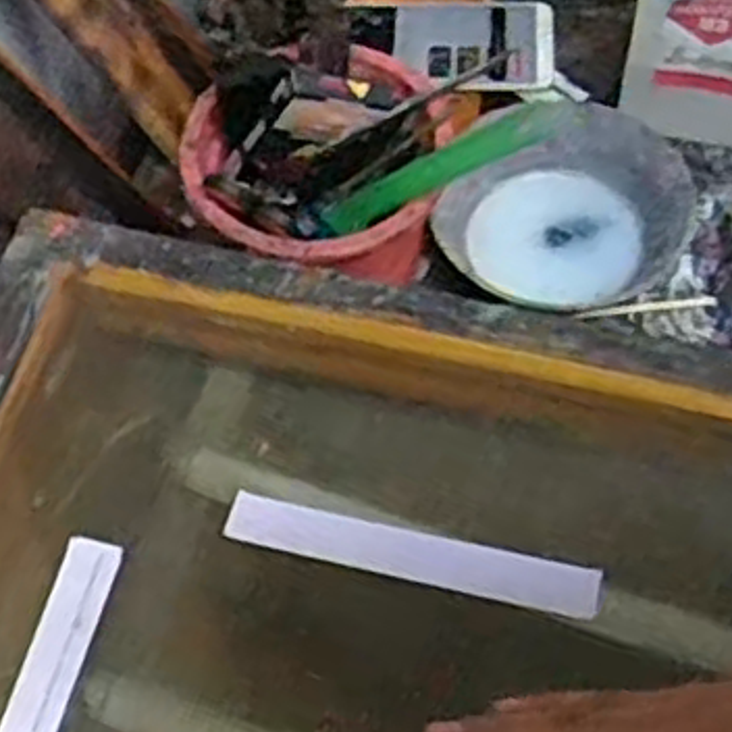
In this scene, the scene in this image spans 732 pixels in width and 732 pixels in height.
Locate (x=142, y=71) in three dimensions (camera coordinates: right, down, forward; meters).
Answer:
(-0.146, -0.191, 0.786)

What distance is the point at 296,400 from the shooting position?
2.363 ft

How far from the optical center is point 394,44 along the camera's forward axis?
2.779 feet

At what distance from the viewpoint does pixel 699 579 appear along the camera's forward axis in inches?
26.16

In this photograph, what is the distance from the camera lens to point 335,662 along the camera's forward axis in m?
0.635

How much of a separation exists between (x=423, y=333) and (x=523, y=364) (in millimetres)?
51

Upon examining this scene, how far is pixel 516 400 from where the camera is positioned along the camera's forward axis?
618 millimetres

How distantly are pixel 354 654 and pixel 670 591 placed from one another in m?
0.181

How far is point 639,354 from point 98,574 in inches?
10.59

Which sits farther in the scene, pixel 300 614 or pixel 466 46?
pixel 466 46

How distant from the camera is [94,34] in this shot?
0.756 metres

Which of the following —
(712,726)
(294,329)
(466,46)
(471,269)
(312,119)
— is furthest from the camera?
(466,46)

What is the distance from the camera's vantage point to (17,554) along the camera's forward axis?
0.663 meters

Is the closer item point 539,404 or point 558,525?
point 539,404

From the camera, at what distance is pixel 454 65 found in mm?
822

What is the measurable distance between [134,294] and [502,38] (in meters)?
0.360

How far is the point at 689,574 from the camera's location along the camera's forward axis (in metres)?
0.666

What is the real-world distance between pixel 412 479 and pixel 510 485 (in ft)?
0.192

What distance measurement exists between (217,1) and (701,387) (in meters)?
0.386

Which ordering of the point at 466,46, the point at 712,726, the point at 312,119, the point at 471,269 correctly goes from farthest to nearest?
the point at 466,46
the point at 471,269
the point at 312,119
the point at 712,726

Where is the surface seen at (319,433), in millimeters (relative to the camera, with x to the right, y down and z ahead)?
(-28, 40, 717)

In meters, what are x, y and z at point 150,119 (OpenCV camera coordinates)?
(-0.142, -0.162, 0.795)
